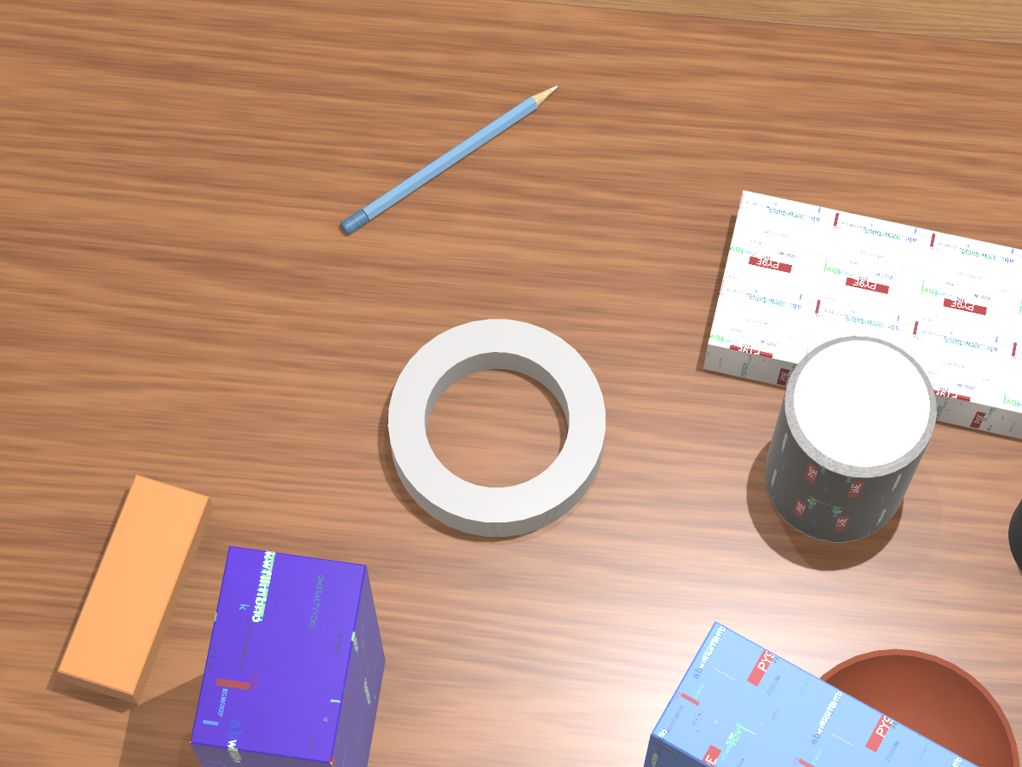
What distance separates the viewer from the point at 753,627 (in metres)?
1.235

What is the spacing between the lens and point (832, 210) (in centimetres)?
128.3

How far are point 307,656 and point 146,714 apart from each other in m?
0.192

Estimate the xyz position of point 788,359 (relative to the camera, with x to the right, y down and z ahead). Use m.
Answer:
(0.145, -0.013, 1.251)

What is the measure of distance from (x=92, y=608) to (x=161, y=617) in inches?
1.40

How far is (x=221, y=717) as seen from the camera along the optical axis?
1049 millimetres

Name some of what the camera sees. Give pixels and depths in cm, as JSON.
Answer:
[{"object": "block", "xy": [135, 589], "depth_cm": 122.2}]

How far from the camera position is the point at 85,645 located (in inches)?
47.67

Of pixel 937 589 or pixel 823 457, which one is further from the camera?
pixel 937 589

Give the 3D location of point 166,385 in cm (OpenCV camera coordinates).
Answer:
(-18.5, 0.1, 128.5)

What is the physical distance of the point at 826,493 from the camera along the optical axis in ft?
3.885

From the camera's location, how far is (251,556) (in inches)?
42.38

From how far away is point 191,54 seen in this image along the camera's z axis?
1.360 m

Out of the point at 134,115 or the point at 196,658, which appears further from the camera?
the point at 134,115

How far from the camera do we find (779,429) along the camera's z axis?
1189 mm

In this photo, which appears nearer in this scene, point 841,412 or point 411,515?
point 841,412

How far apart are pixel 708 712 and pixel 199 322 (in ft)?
1.602

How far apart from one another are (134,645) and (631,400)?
292 millimetres
